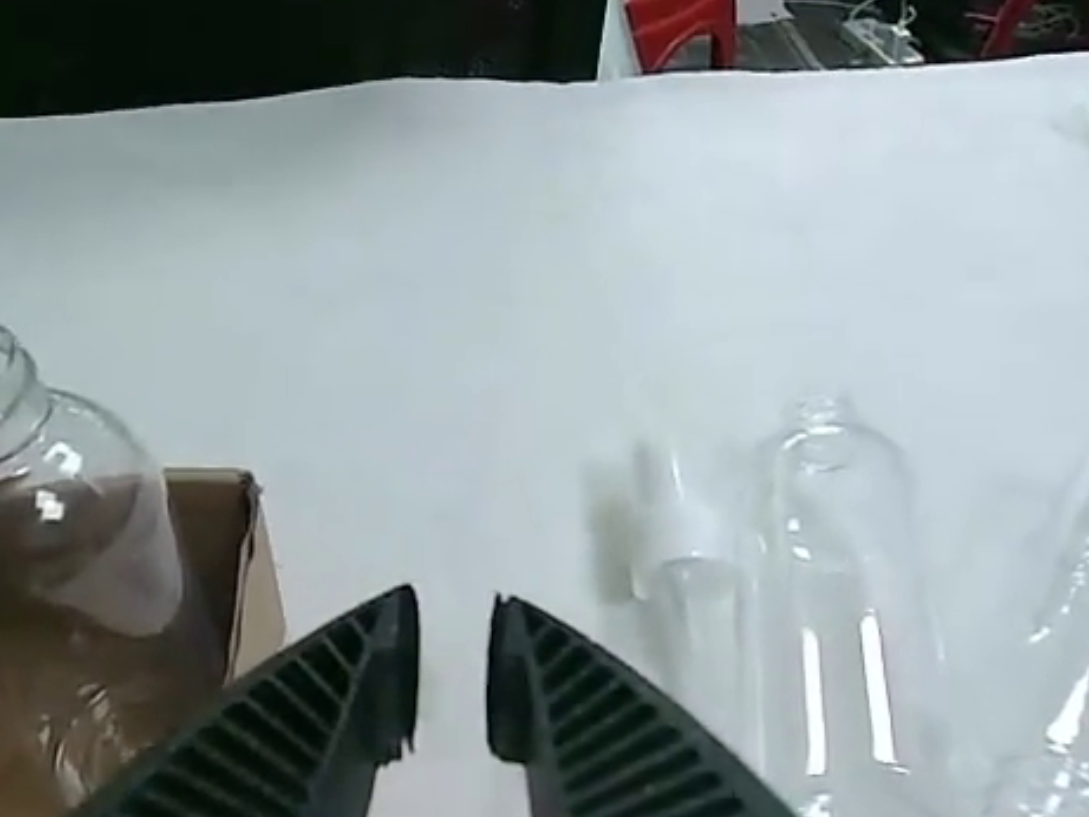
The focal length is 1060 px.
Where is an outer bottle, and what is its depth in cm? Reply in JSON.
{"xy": [842, 648], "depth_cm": 24.5}
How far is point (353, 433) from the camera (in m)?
0.292
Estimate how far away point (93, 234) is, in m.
0.354
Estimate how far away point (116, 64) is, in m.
0.567
